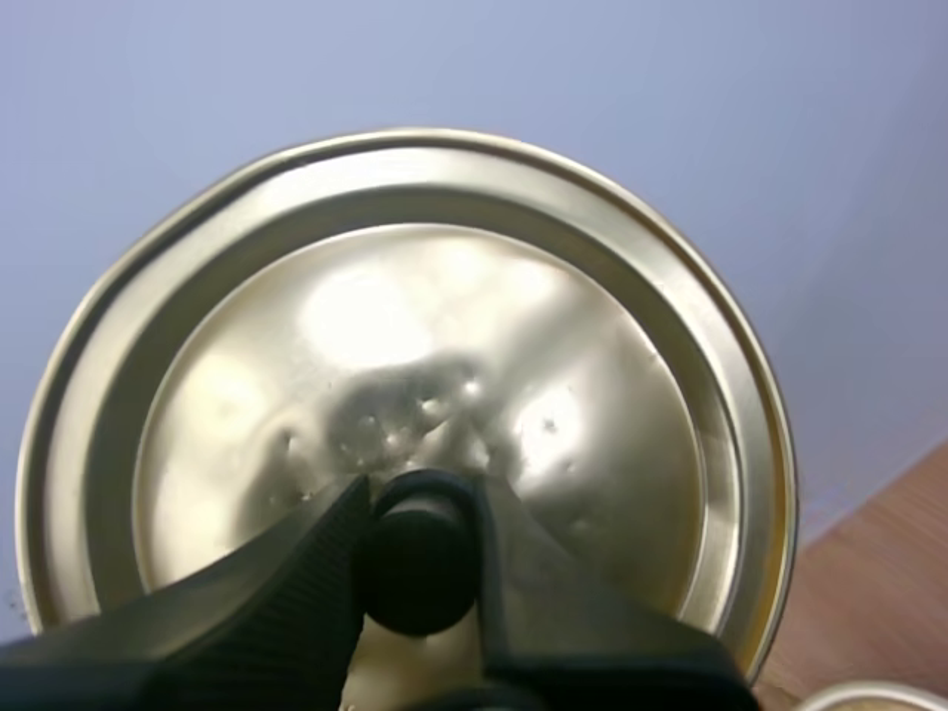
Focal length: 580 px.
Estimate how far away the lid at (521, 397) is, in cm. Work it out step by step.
True span ≈ 17.6 cm
Edge pixels: (48, 367), (785, 414)
Span in pixels = √((785 − 48)² + (414 − 367)²) = 738 px
Distance = focal length × true span ÷ span in pixels = 580 × 17.6 ÷ 738 = 13.8 cm
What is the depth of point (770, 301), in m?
0.379
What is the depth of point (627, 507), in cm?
14.4
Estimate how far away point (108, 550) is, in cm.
13.8
